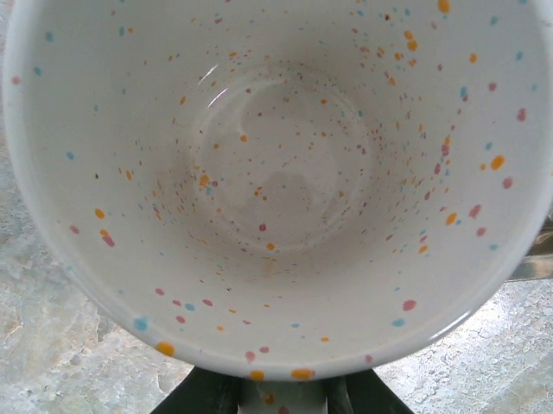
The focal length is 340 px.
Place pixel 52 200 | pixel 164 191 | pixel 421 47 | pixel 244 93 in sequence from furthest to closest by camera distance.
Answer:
pixel 244 93
pixel 164 191
pixel 421 47
pixel 52 200

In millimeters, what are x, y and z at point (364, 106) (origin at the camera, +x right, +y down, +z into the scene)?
(33, -38, 127)

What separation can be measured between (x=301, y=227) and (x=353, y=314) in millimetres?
78

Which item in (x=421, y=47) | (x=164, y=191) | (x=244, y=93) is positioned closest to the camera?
(x=421, y=47)

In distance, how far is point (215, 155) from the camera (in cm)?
14.4

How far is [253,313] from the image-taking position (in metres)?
0.07

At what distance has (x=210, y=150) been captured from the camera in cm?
14.3

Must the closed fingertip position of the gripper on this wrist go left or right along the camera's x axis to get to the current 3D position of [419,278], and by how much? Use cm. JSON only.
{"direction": "right", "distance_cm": 2.7}

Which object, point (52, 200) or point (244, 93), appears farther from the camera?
point (244, 93)

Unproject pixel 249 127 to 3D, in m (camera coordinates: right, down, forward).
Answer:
(-0.011, -0.034, 0.143)

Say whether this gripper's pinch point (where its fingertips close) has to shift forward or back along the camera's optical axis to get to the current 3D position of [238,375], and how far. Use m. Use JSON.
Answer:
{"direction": "back", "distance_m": 0.042}

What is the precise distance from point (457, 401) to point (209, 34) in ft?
0.60

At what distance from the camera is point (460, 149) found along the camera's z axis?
2.90 inches

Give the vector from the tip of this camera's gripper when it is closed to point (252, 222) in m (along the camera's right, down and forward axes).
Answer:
(-0.011, -0.027, 0.050)

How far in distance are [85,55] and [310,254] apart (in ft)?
0.33

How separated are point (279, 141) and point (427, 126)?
2.67 inches

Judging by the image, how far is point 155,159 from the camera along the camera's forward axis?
0.11 m

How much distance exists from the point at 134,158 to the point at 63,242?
41 mm

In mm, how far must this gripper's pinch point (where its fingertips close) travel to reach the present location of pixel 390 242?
38

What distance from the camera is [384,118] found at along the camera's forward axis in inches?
4.54

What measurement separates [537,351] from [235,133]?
166 millimetres

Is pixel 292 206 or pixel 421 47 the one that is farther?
pixel 292 206

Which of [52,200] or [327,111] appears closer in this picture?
[52,200]

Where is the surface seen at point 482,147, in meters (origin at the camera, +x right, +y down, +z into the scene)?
(0.041, -0.012, 0.067)

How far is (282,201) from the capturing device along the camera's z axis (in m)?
0.14

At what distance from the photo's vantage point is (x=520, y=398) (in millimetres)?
153

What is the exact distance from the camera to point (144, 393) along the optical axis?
0.516ft
